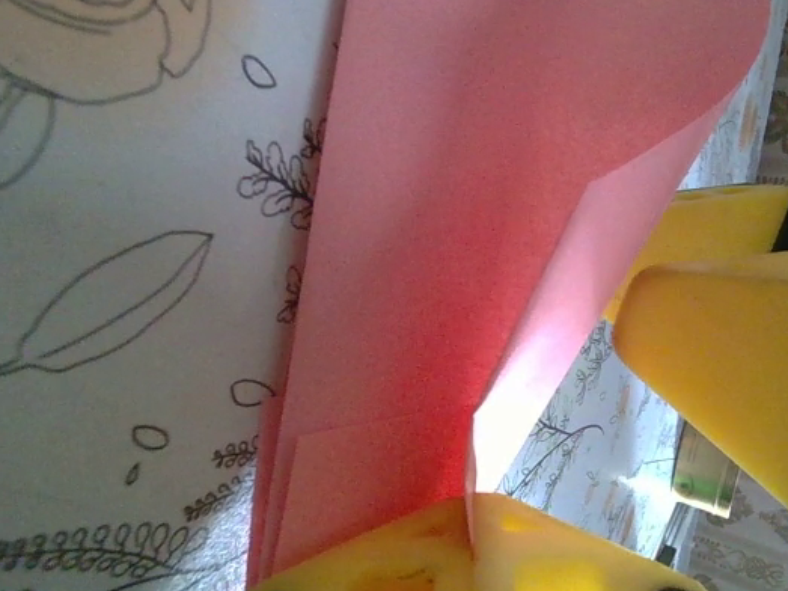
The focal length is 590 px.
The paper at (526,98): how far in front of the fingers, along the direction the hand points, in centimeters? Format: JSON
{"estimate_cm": 3.0}
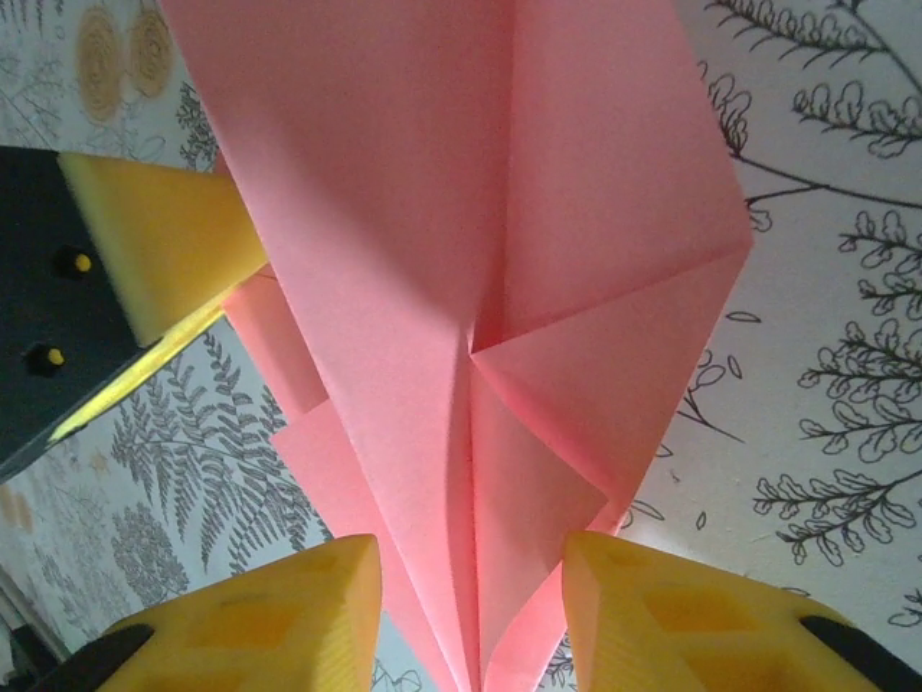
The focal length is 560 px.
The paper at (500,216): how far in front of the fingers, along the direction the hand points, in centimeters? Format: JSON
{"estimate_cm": 3.1}
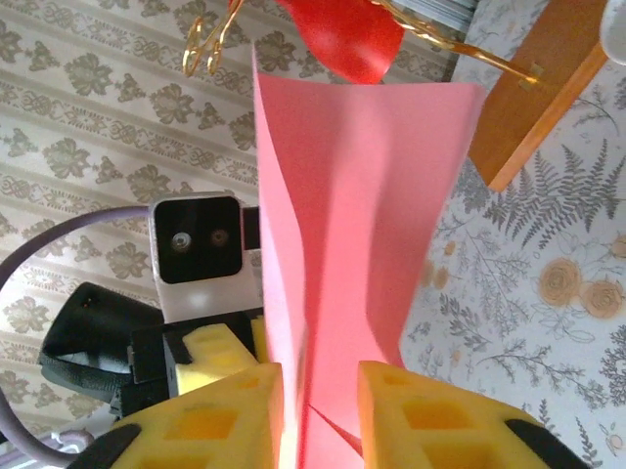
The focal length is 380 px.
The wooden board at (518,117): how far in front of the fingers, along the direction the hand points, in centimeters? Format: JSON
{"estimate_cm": 33.6}
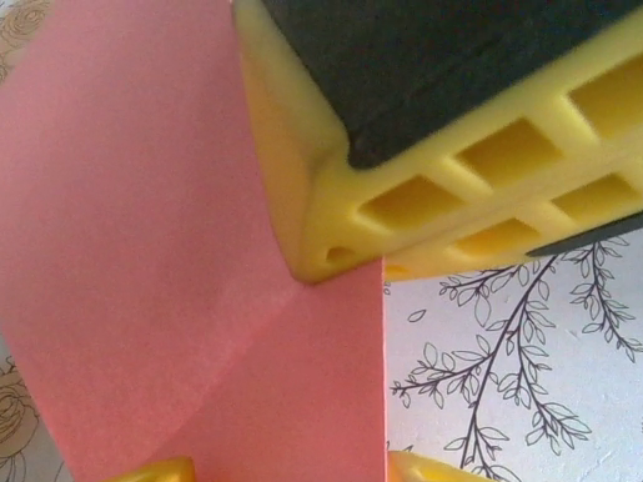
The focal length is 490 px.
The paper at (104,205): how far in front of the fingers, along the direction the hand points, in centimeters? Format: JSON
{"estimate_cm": 5.3}
